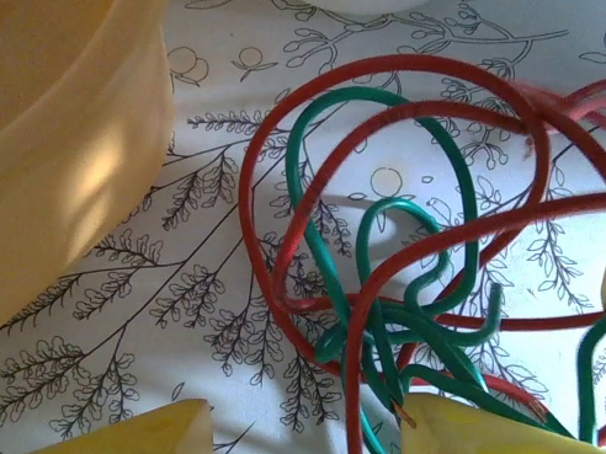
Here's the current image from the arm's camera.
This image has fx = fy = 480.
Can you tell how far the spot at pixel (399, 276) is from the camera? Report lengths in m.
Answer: approximately 0.126 metres
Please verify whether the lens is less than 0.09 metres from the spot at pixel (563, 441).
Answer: yep
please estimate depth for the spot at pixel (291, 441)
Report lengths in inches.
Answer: approximately 4.4 inches
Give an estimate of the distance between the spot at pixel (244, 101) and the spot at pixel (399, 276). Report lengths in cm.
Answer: approximately 6.6 centimetres
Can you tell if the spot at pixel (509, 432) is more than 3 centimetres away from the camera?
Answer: yep
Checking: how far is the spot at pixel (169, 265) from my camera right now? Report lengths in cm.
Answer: approximately 12.3 centimetres
